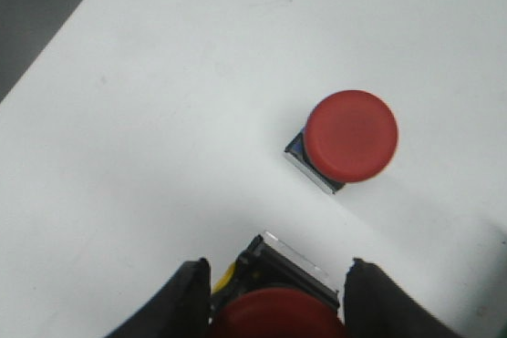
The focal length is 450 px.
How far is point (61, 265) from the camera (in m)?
0.244
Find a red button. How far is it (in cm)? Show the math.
Location: (352, 128)
Opposite edges: (304, 136), (397, 136)
Size in pixels = 397 - 304 = 93 px
True size ~ 3.8 cm
Depth = focal length * true size / size in pixels = 450 * 3.8 / 93 = 18.4 cm
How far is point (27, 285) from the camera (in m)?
0.243
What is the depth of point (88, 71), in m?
0.249
